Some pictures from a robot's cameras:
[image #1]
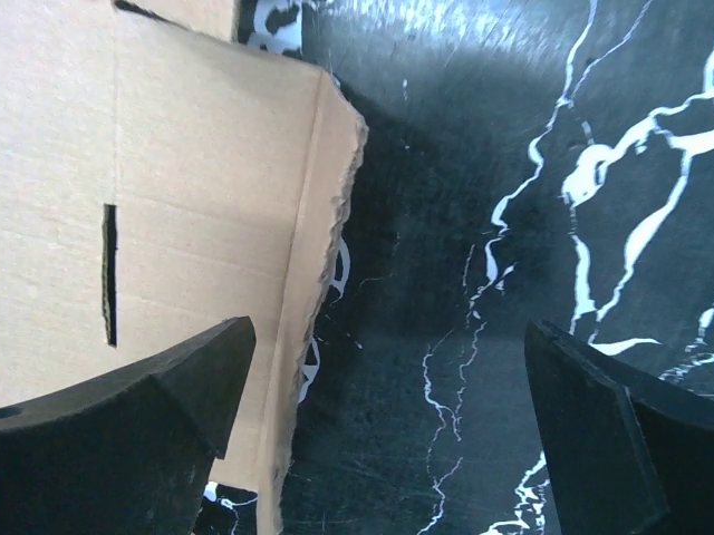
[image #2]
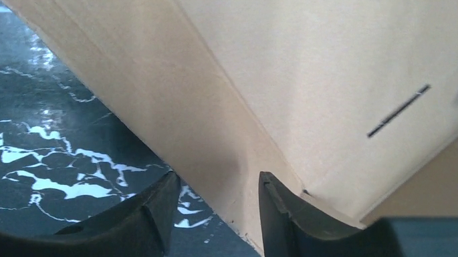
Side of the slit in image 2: right.
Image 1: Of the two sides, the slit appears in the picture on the left.
